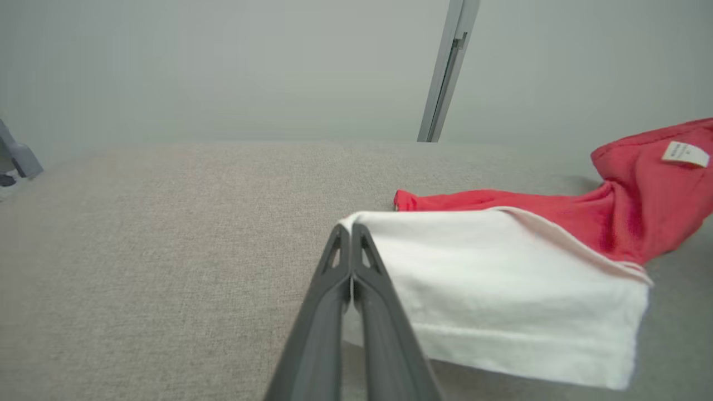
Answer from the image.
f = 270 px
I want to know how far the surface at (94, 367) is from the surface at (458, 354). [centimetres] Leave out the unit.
19.0

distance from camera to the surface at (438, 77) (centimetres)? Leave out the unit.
65.3

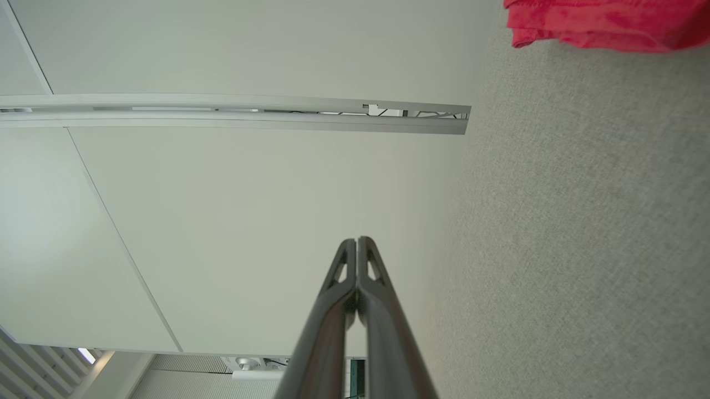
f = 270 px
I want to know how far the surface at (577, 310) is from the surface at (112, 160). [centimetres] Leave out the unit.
100.6

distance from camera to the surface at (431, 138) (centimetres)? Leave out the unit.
67.3

